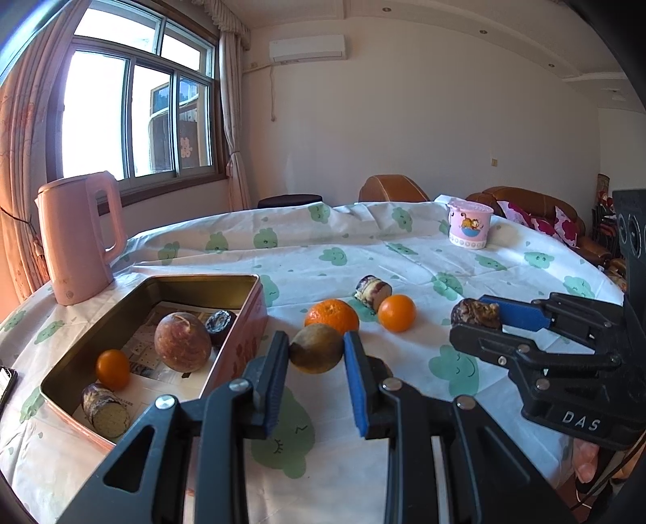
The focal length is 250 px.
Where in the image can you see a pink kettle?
(79,240)

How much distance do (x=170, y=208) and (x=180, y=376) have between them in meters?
1.639

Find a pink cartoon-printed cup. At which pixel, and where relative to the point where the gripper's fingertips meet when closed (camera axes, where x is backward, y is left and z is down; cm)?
(469, 225), offset (-27.7, -30.0, -13.4)

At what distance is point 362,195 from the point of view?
2.006m

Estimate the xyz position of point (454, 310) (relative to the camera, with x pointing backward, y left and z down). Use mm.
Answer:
(-141, -89, 23)

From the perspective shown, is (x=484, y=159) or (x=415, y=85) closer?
(x=415, y=85)

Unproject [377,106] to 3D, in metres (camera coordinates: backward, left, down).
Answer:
(-2.029, -0.629, -1.728)

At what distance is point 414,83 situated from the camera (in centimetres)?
184.2

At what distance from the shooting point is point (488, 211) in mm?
395

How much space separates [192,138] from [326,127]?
1.320 meters

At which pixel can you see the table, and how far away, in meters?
(347, 470), 0.107 meters

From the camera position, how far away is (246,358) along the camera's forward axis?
0.584ft

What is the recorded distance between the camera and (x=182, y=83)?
1.362 m

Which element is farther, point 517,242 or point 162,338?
point 517,242

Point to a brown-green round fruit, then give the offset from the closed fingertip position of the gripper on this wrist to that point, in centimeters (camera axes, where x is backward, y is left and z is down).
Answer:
(316, 354), offset (1.6, 0.0, 0.3)

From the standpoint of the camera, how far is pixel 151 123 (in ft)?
3.909

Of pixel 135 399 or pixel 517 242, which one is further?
pixel 517 242

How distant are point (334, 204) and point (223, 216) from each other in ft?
7.284

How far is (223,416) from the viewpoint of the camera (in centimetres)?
6.1

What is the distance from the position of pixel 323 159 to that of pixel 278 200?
68.9 cm

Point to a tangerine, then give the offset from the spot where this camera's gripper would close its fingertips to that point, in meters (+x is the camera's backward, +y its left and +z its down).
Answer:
[332,317], offset (-0.068, -0.014, -0.001)

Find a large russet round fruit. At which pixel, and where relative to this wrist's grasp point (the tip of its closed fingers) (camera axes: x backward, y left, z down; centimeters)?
(183, 342), offset (-2.8, 9.7, 1.4)

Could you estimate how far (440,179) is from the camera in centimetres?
226.7
